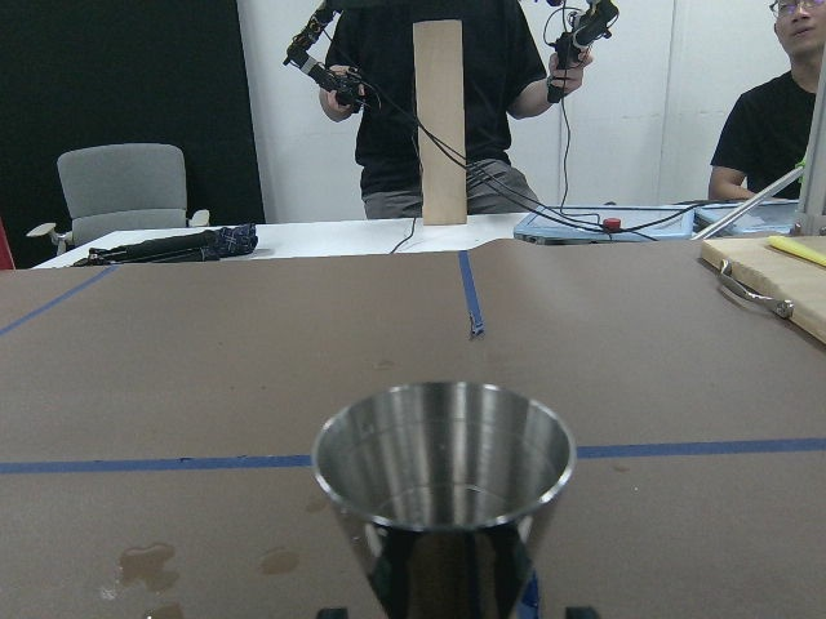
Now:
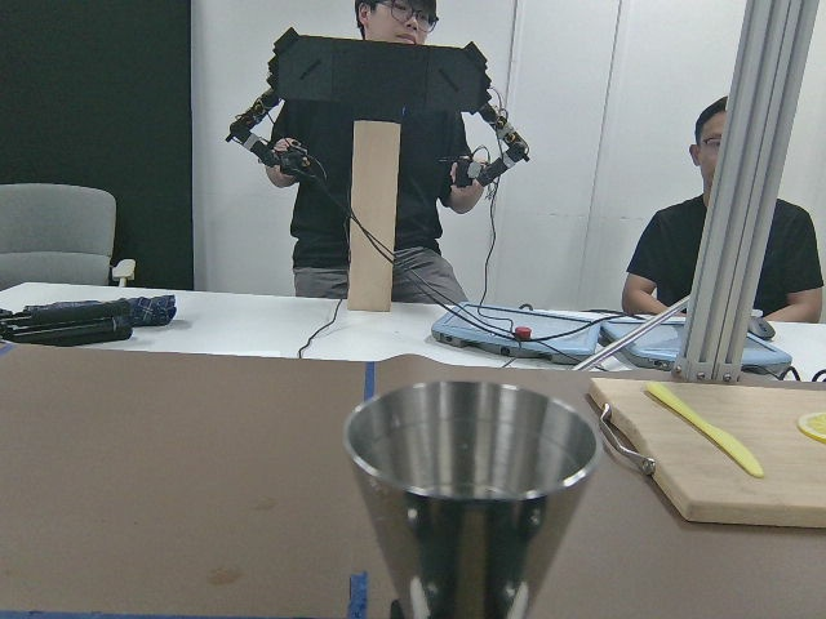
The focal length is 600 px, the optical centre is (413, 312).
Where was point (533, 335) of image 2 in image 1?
[623, 226]
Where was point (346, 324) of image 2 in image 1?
[425, 238]
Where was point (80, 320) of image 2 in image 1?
[171, 252]
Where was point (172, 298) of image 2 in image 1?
[252, 227]
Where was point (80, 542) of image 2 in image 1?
[214, 405]
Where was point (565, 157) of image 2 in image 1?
[635, 53]
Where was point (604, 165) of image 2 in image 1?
[678, 56]
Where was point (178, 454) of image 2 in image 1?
[290, 335]
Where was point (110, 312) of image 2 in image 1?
[197, 243]
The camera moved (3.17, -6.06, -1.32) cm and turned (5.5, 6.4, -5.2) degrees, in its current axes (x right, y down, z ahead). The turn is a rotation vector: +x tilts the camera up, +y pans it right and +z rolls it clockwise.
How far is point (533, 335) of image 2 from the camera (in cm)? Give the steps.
In image 1: (623, 226)
Lens distortion: small
With the camera's turn undone = (623, 226) rotated by (-5.5, -6.4, 5.2) degrees = (553, 302)
Disparity in y = 302 − 335 = -33 px
Pixels from centre = 302 − 312 = -10 px
Depth = (focal length × move down − pixels from centre × move ahead) ÷ disparity = (600 × (-6.06) − (-10) × (-1.32)) ÷ (-33) = (-3636 − 13.2) ÷ (-33) = -3649.2 ÷ (-33) = 110.6 cm
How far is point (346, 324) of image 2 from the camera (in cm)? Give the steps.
In image 1: (425, 238)
Lens distortion: small
With the camera's turn undone = (425, 238) rotated by (-5.5, -6.4, 5.2) degrees = (362, 294)
Disparity in y = 294 − 324 = -30 px
Pixels from centre = 294 − 312 = -18 px
Depth = (focal length × move down − pixels from centre × move ahead) ÷ disparity = (600 × (-6.06) − (-18) × (-1.32)) ÷ (-30) = (-3636 − 23.76) ÷ (-30) = -3659.76 ÷ (-30) = 122.0 cm
